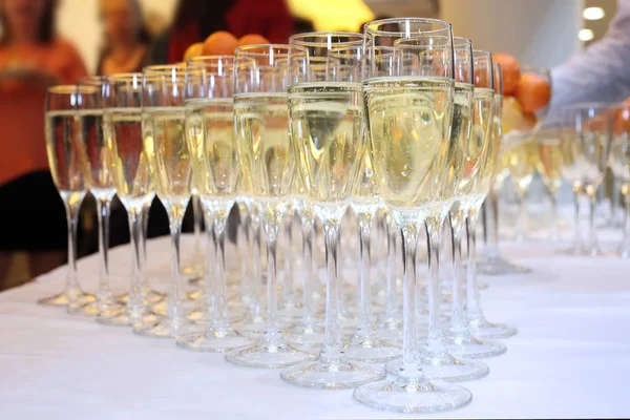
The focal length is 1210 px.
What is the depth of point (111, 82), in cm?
98.8
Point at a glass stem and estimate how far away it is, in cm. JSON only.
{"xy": [410, 305], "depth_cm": 69.8}
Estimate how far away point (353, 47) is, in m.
0.74
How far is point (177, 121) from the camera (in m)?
0.93
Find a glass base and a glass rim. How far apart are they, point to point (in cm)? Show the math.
Glass base: at (412, 396), depth ≈ 68.5 cm
Glass rim: at (404, 20), depth ≈ 68.9 cm
Offset in the image plane ≈ 21.4 cm
Depth offset = 68.9 - 68.5 = 0.4 cm
Distance = √(offset in the image plane² + depth offset²) = √(21.4² + 0.4²) = 21.4 cm
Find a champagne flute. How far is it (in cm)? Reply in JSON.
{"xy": [407, 175], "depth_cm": 69.0}
